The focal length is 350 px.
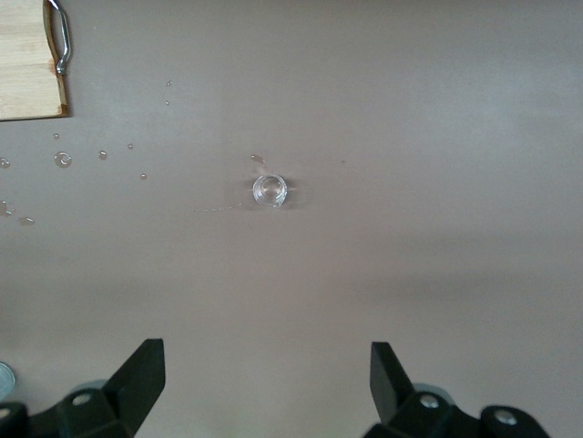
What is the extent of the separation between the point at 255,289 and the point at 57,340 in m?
0.364

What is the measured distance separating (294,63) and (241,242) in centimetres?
29.3

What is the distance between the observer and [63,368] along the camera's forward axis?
0.625 metres

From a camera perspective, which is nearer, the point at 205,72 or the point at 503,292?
the point at 205,72

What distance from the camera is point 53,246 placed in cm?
58.5

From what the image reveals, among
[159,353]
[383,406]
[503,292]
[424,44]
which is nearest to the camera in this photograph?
[383,406]

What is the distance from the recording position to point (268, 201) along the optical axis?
572mm

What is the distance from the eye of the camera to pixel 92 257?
0.589 metres

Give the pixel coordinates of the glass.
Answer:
[270,189]

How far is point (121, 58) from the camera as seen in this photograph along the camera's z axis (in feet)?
1.747

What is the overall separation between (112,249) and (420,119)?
543mm

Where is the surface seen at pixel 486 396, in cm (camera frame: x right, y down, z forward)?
(35.3, 32.1, 63.8)

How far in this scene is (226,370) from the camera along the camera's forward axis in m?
0.626

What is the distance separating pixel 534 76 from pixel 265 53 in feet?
1.363

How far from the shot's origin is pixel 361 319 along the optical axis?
0.610m

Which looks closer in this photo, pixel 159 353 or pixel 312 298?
pixel 159 353

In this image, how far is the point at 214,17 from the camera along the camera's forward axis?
52.3 centimetres

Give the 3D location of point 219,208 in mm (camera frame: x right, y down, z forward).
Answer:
(-120, -20, 574)
